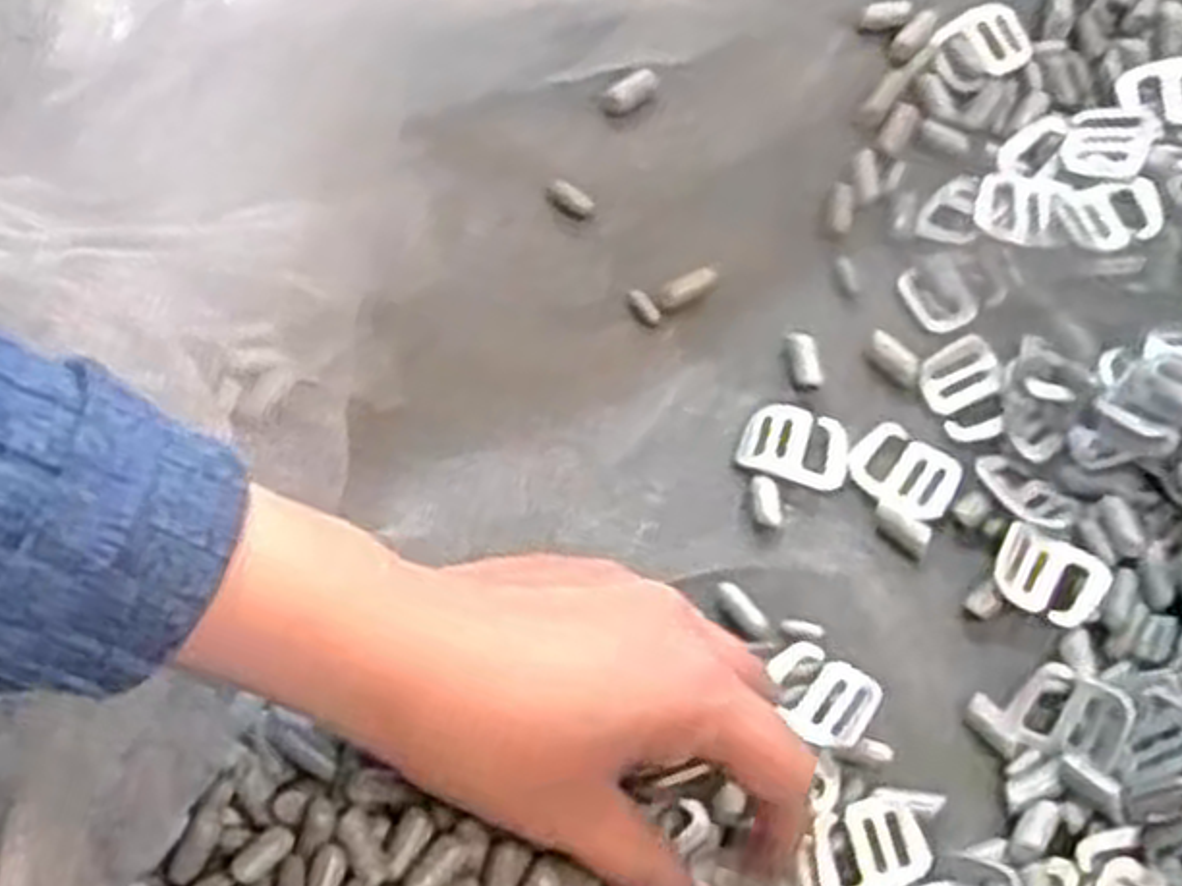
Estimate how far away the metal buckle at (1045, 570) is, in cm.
45.3
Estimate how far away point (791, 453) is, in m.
0.472
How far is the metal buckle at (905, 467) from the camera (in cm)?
47.3
